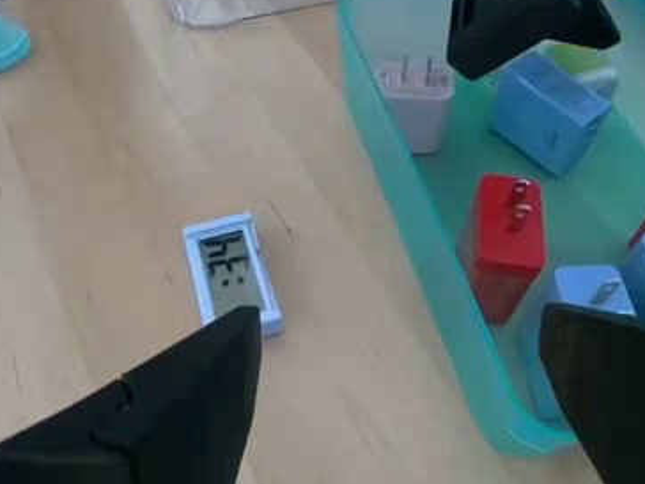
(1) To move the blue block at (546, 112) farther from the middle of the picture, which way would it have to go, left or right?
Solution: right
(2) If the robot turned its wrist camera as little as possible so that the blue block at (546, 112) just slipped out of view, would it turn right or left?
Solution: left
